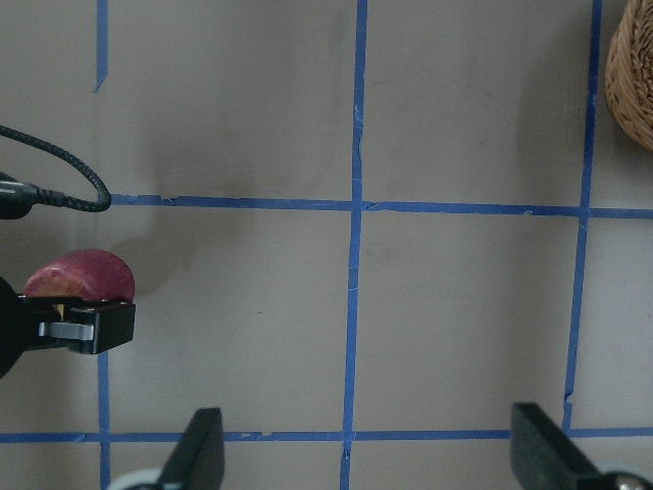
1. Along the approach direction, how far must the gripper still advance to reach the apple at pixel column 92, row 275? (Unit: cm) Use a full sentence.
The approach depth from the fingertips to the apple at pixel column 92, row 275 is about 20.8 centimetres.
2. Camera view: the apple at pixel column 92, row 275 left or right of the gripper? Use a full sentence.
In this image, the apple at pixel column 92, row 275 sits on the gripper's left.
